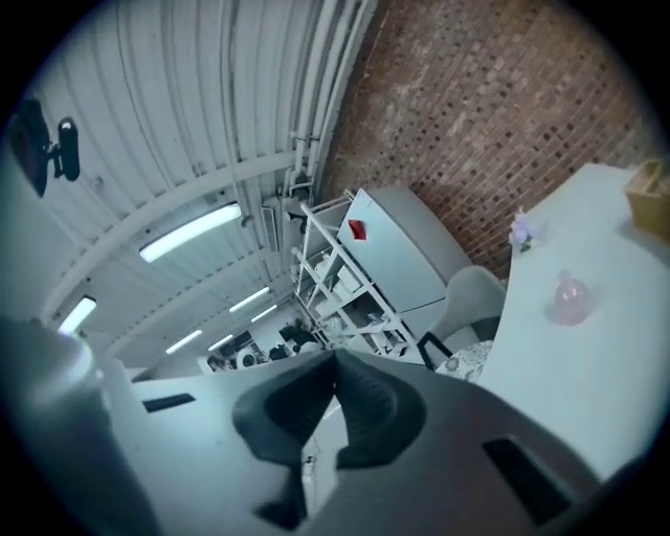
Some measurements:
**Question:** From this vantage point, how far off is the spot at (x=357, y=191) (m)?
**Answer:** That's 1.713 m.

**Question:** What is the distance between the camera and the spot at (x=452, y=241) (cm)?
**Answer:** 105.5 cm.

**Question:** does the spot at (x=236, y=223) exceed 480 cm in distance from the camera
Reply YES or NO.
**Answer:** NO

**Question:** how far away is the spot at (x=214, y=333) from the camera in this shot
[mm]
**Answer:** Somewhere near 3601 mm.

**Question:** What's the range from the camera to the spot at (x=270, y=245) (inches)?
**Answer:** It's 113.3 in away.

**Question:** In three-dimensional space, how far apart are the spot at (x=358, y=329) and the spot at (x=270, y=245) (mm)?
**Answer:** Just about 2173 mm.

